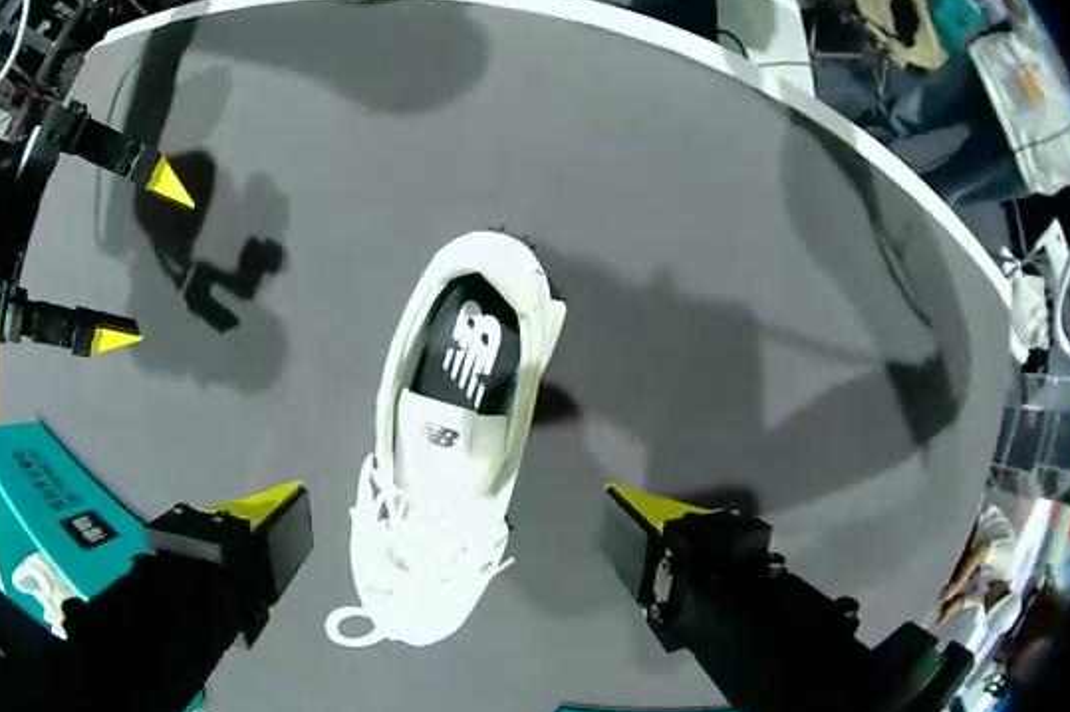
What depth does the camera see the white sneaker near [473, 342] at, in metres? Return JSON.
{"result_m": 0.25}

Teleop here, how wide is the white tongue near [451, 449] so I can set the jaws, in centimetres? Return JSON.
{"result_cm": 5}

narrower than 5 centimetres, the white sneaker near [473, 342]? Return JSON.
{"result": false}

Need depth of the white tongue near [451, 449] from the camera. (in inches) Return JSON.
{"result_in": 8}

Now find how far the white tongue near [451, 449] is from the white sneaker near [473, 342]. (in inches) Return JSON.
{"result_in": 3}

